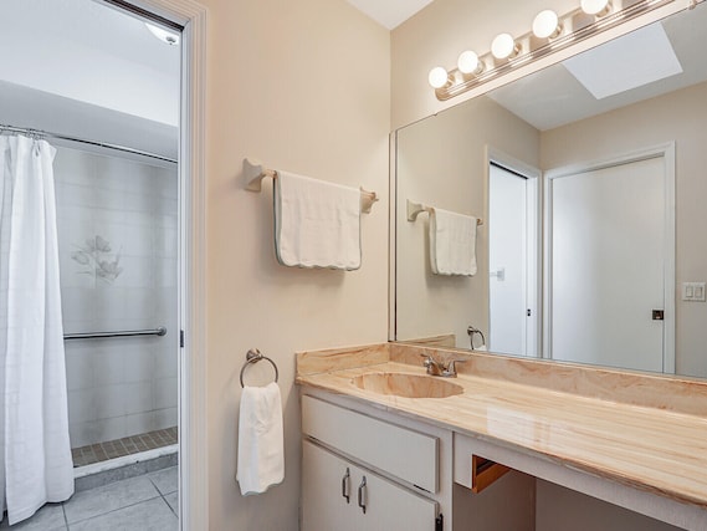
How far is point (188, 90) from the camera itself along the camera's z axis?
4.39 ft

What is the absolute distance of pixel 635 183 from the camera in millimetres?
1201

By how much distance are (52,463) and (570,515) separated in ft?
7.79

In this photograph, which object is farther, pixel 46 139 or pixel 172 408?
pixel 172 408

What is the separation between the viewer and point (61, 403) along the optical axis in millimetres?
2096

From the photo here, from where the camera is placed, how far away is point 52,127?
7.39ft

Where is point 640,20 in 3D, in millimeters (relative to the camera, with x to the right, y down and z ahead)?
(868, -740, 1190)

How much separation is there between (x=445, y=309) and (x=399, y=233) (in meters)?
0.42

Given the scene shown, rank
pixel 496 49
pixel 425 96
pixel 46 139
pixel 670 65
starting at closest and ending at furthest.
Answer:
1. pixel 670 65
2. pixel 496 49
3. pixel 425 96
4. pixel 46 139

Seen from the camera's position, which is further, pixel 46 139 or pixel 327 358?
pixel 46 139

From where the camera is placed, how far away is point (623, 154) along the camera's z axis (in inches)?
48.5

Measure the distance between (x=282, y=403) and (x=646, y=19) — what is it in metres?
1.74

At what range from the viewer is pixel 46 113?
6.76ft

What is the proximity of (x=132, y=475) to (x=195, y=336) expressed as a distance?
1.58m

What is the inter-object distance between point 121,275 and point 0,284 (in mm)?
785

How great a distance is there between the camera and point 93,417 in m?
2.58

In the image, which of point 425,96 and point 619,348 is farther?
point 425,96

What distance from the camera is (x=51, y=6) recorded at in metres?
1.65

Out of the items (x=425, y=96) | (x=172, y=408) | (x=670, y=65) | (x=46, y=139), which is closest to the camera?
(x=670, y=65)

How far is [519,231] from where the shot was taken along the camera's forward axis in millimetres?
1511

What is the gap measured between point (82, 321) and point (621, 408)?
9.45 ft

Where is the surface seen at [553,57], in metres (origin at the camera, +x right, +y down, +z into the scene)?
(0.71, -0.73, 1.40)

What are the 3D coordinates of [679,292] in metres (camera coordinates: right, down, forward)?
(0.94, 0.08, 1.13)
